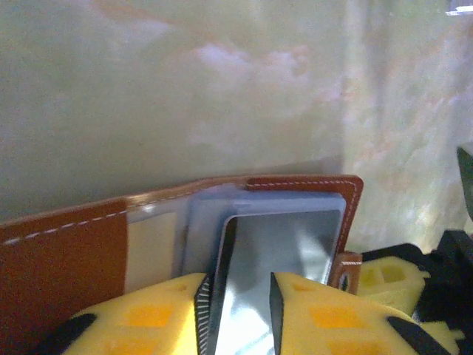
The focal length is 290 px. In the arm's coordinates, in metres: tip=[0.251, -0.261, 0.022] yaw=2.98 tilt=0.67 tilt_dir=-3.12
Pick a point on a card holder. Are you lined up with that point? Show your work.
Card holder: pixel (66, 259)
Spot straight below the gripper: (239, 268)
Gap right in the image: about -0.045 m
Gap up in the image: about 0.021 m
Image right, in the arm's axes = (cos(yaw), sin(yaw)) = (cos(2.98), sin(2.98)) = (-0.987, 0.161)
Image up, in the arm's axes = (-sin(yaw), cos(yaw)) = (-0.161, -0.987)
Move = gap right * image right + gap up * image up = -0.045 * (-0.987, 0.161) + 0.021 * (-0.161, -0.987) = (0.041, -0.028) m
Target = tip + move = (0.251, -0.261) + (0.041, -0.028) = (0.292, -0.289) m
Distance to move = sqrt(0.041^2 + (-0.028)^2) = 0.050 m
Lined up (within 0.02 m)? 0.050 >= 0.02, so no
